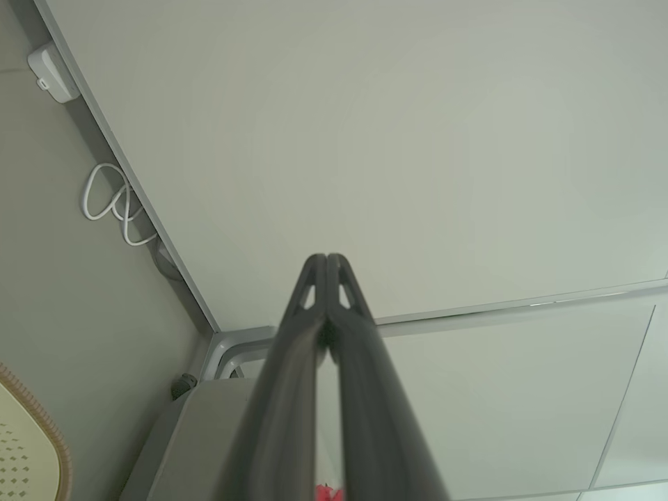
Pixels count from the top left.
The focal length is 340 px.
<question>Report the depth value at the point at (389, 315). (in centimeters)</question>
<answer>89.2cm</answer>
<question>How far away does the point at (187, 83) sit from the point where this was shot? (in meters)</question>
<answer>0.597m</answer>
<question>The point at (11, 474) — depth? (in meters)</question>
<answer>0.378m</answer>
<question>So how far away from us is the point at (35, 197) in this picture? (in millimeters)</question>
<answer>553mm</answer>
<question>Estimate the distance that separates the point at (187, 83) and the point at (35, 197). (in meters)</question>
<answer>0.322m</answer>
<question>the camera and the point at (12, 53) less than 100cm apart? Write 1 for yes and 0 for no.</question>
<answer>1</answer>
